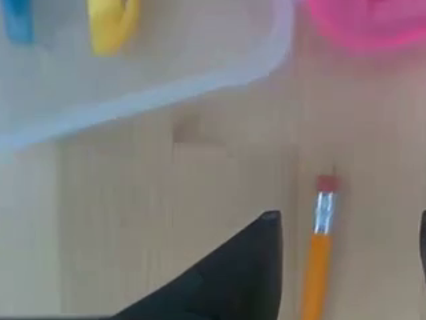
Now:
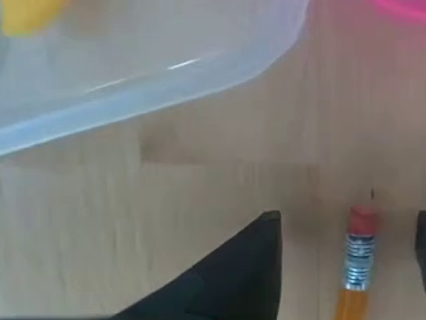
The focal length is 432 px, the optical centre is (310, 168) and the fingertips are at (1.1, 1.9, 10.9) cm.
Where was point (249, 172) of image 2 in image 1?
[250, 152]
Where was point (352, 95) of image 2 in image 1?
[321, 101]
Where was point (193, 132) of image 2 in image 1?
[213, 122]
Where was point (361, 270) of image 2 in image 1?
[324, 217]
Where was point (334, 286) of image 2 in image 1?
[307, 230]
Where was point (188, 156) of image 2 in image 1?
[208, 138]
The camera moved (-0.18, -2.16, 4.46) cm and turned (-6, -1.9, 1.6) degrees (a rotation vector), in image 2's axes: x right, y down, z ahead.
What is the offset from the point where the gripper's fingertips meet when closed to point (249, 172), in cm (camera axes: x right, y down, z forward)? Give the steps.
Match in image 1: (250, 152)
Lens distortion: small
With the camera's turn undone = (250, 152) rotated by (6, 1.9, -1.6) degrees = (263, 108)
Disparity in y = 108 - 172 = -64 px
Pixels from centre = 108 - 168 = -60 px
Depth = (focal length * move down - pixels from centre * move ahead) / disparity = (432 * (-2.16) - (-60) * 4.46) / (-64) = (-933.12 - (-267.6)) / (-64) = -665.52 / (-64) = 10.4 cm
Right of the camera = (x - centre x) * depth / focal length = (249 - 310) * 10.4 / 432 = -1.5 cm
Down from the camera = (y - centre y) * depth / focal length = (172 - 168) * 10.4 / 432 = 0.1 cm
Offset = (right, down, depth) - fingertips = (-1.5, 0.1, 10.4) - (1.1, 1.9, 10.9) = (-2.6, -1.8, -0.5) cm
Between the fingers? no
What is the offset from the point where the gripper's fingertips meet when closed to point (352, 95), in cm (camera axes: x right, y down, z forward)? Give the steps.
Match in image 1: (321, 101)
Lens distortion: small
With the camera's turn undone = (321, 101) rotated by (6, 1.9, -1.6) degrees = (333, 53)
Disparity in y = 53 - 95 = -42 px
Pixels from centre = 53 - 168 = -115 px
Depth = (focal length * move down - pixels from centre * move ahead) / disparity = (432 * (-2.16) - (-115) * 4.46) / (-42) = (-933.12 - (-512.9)) / (-42) = -420.22 / (-42) = 10.0 cm
Right of the camera = (x - centre x) * depth / focal length = (352 - 310) * 10.0 / 432 = 1.0 cm
Down from the camera = (y - centre y) * depth / focal length = (95 - 168) * 10.0 / 432 = -1.7 cm
Offset = (right, down, depth) - fingertips = (1.0, -1.7, 10.0) - (1.1, 1.9, 10.9) = (-0.1, -3.6, -0.9) cm
Between the fingers? no
